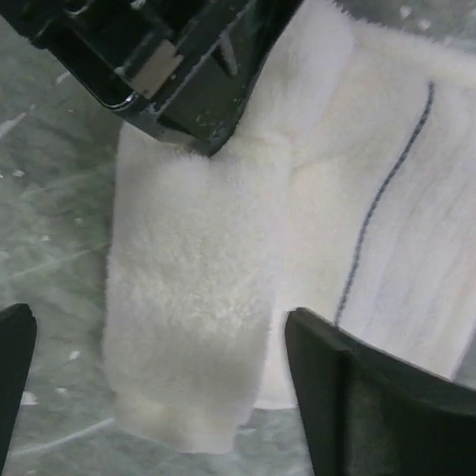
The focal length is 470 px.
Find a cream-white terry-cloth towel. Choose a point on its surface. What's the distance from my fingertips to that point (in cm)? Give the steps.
Where the fingertips would meet: pixel (158, 318), depth ~ 14.9 cm
Cream-white terry-cloth towel: pixel (403, 163), depth ~ 18.5 cm
Forward = object depth - fingertip depth = 18.5 - 14.9 = 3.6 cm
Right of the fingertips ~ 9.5 cm
Down from the fingertips ~ -5.6 cm
Total distance = sqrt(forward**2 + right**2 + down**2) = sqrt(3.6**2 + 9.5**2 + (-5.6)**2) = 11.6 cm
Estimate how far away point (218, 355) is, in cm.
15.9
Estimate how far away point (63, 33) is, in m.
0.083
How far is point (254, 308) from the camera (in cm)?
15.7
